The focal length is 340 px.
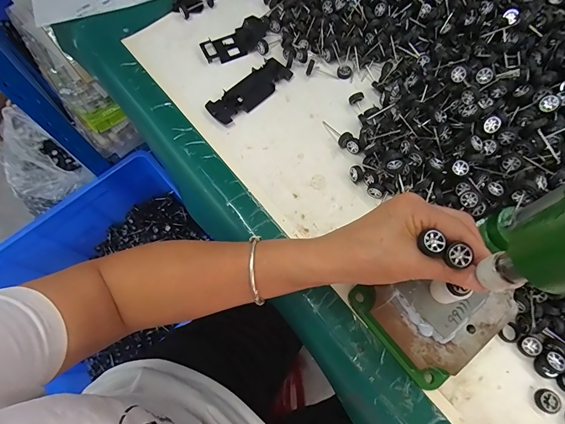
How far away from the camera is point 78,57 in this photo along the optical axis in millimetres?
542

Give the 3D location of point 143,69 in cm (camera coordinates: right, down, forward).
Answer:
(-20.0, -20.6, 48.4)

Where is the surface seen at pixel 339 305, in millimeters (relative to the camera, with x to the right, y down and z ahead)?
(60, 99, 354)

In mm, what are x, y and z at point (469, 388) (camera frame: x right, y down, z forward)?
(180, 169, 322)

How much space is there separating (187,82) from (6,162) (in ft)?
2.741

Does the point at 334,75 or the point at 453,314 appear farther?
the point at 334,75

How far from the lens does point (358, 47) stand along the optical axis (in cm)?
46.1

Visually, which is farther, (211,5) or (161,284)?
(211,5)

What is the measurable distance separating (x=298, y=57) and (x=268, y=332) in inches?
17.02

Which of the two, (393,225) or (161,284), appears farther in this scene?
(161,284)

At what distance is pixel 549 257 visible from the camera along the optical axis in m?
0.173

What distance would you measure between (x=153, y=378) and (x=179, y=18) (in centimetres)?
51.3

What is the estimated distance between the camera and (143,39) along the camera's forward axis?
1.651 feet

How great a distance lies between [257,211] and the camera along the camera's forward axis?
394 millimetres

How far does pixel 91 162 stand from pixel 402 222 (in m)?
0.917

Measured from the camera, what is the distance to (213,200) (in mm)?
406

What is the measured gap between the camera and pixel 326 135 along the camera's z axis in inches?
17.12

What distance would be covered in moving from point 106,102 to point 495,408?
888 millimetres

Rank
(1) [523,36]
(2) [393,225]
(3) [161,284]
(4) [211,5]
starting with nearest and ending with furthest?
(2) [393,225] → (3) [161,284] → (1) [523,36] → (4) [211,5]

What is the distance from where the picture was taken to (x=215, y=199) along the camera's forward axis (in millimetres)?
406

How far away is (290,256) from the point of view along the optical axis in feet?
0.887

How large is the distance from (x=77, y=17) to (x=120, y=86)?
152 mm

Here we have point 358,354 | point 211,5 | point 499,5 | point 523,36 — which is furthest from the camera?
point 211,5
